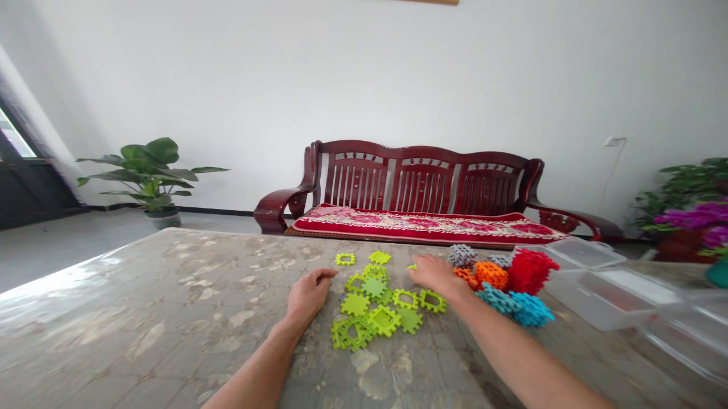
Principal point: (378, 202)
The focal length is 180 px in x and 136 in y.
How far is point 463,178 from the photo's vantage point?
1.361 meters

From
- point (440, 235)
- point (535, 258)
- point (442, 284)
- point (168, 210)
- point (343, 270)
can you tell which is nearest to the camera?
point (442, 284)

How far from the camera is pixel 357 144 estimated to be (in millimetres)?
1263

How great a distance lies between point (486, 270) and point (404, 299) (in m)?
0.205

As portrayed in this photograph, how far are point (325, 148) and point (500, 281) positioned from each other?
132.1 centimetres

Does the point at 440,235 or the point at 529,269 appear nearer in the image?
the point at 529,269

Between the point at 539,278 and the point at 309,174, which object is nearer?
the point at 539,278

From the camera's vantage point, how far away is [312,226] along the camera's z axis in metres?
0.924

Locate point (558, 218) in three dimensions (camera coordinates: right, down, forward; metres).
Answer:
(1.164, 0.141, 1.156)

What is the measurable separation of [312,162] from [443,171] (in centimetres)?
96.1

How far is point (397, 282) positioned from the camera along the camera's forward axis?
17.41 inches

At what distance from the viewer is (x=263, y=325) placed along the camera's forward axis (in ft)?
1.030

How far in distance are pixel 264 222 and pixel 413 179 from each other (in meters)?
1.017

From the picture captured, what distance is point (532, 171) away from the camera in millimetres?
1335

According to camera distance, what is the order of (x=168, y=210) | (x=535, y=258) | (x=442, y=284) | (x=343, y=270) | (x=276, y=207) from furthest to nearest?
(x=168, y=210) → (x=276, y=207) → (x=343, y=270) → (x=535, y=258) → (x=442, y=284)

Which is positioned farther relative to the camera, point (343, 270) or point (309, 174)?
point (309, 174)

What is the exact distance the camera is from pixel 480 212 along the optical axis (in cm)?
142.8

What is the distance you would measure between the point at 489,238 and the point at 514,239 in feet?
0.472

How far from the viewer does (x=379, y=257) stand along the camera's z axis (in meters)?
0.529

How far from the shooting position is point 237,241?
0.564 m

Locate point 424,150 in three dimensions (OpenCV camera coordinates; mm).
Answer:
(337, -491, 1289)

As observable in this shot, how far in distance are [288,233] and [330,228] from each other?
0.199 meters

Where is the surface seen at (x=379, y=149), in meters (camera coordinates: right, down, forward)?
(0.009, -0.500, 1.277)
